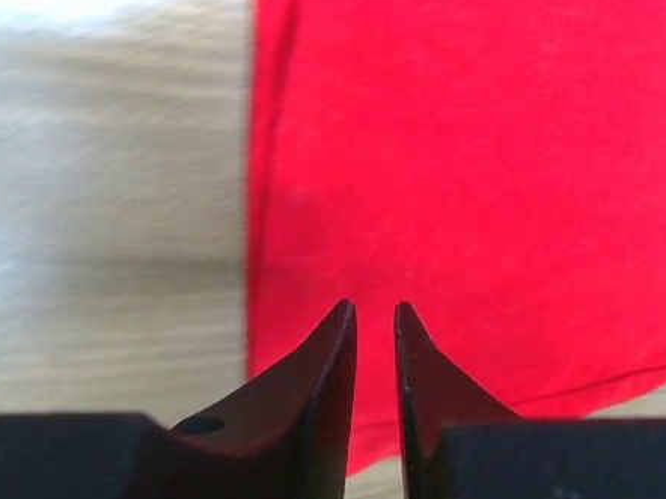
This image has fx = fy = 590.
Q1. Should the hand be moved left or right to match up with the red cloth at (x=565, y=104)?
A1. right

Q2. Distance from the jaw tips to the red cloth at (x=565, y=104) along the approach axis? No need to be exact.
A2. 8 cm

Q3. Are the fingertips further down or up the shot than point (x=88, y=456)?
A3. up

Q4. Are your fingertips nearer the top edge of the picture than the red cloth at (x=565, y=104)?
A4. no

